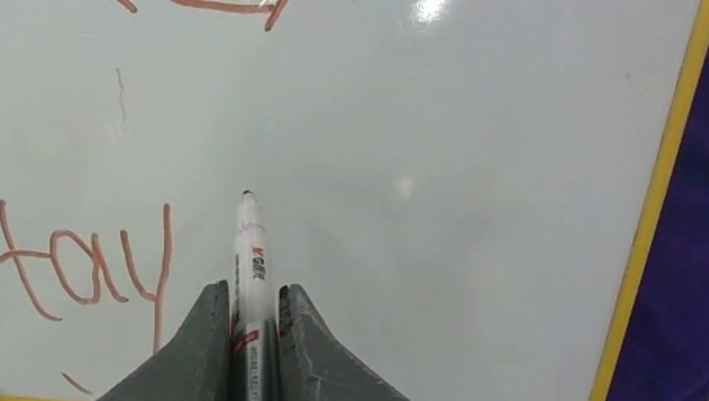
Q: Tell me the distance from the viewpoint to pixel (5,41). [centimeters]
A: 22.4 centimeters
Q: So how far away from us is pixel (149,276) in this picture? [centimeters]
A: 25.8 centimeters
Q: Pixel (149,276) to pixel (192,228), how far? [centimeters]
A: 2.8 centimeters
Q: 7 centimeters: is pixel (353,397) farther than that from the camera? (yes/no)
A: Yes
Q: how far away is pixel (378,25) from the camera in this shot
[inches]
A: 9.0 inches
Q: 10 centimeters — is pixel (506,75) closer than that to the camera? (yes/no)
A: No
